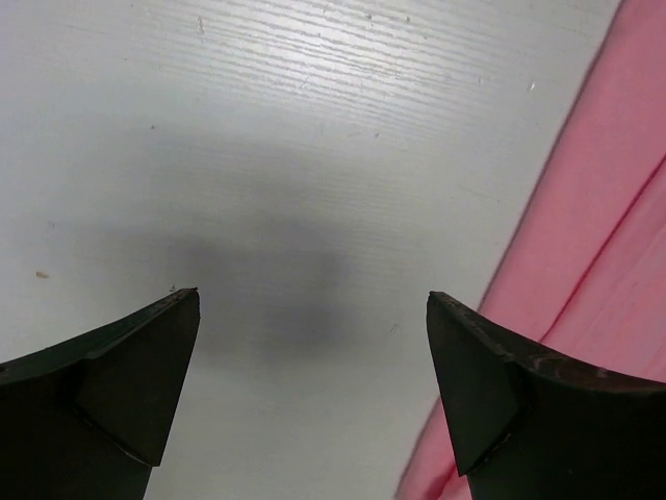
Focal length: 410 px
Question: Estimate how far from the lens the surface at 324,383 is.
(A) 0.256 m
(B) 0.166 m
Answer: (A) 0.256 m

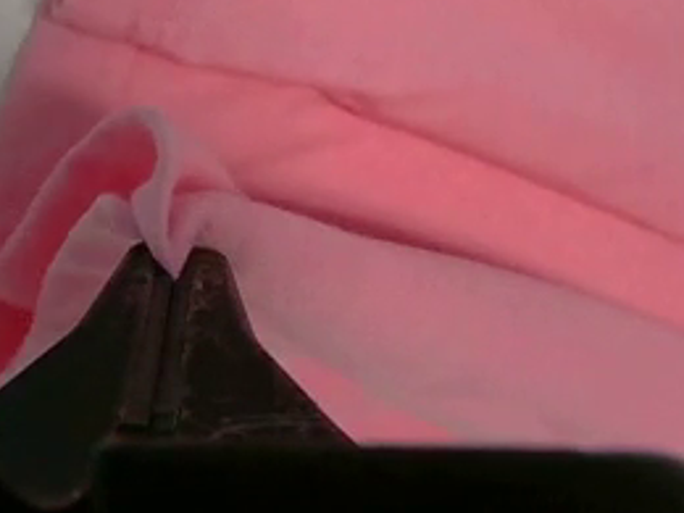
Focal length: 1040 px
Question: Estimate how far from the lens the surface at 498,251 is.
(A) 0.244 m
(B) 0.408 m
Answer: (A) 0.244 m

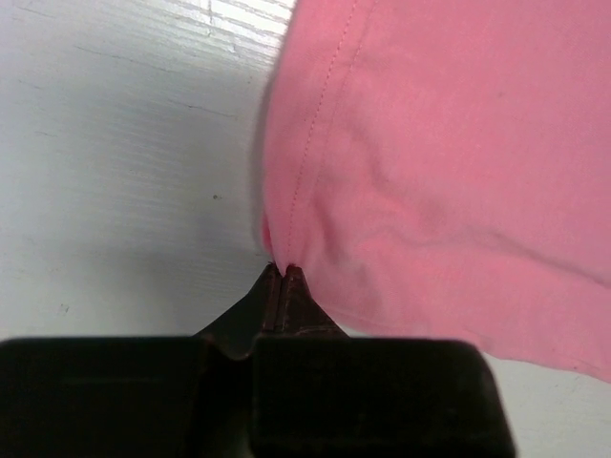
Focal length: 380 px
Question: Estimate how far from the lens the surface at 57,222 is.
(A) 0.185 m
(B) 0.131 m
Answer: (B) 0.131 m

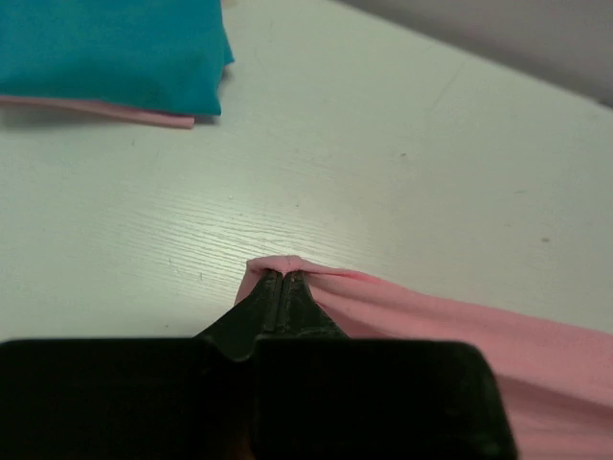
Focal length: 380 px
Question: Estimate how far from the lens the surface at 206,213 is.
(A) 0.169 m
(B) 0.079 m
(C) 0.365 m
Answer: (C) 0.365 m

